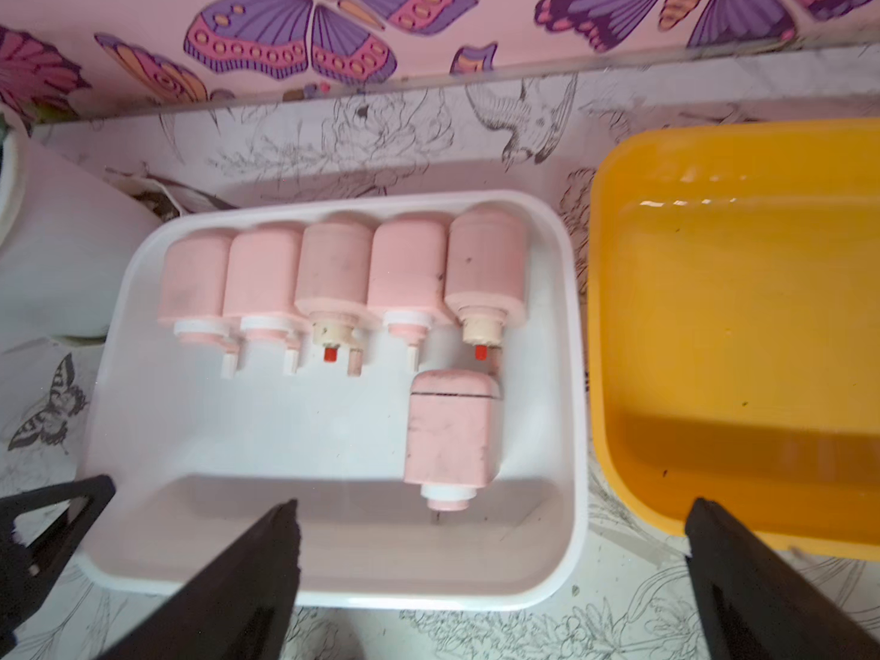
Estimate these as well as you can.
- On a centred gripper, which side is a bumper pad against the yellow tray at pixel column 832, row 291 least needed, left or right?
Options: right | left
- left
- Is a small leftward camera yaw a good way to centre the white tray at pixel column 209, row 448?
Options: yes | no
- yes
